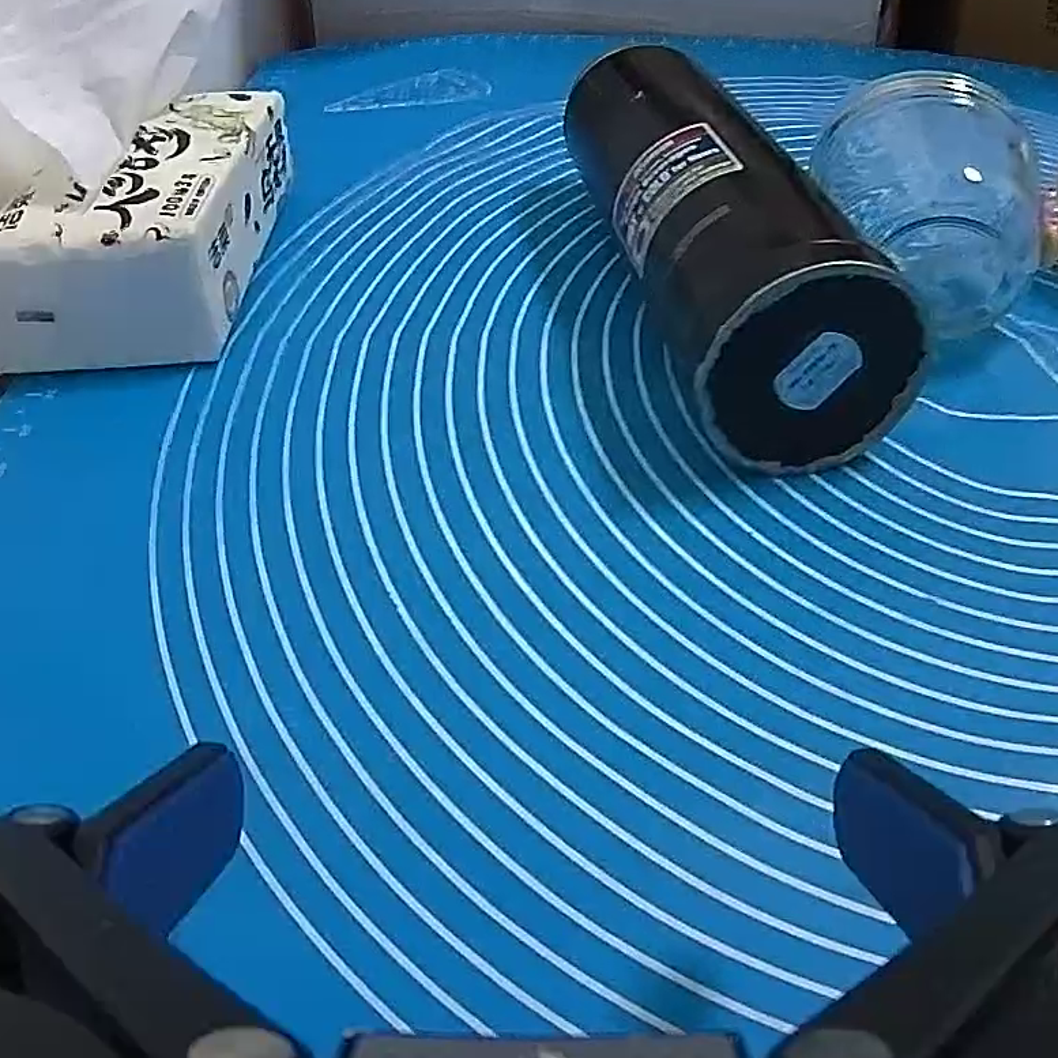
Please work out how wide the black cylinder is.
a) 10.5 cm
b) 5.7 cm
b
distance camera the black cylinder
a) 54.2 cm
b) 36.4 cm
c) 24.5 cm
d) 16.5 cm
c
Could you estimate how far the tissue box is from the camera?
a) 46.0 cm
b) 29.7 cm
b
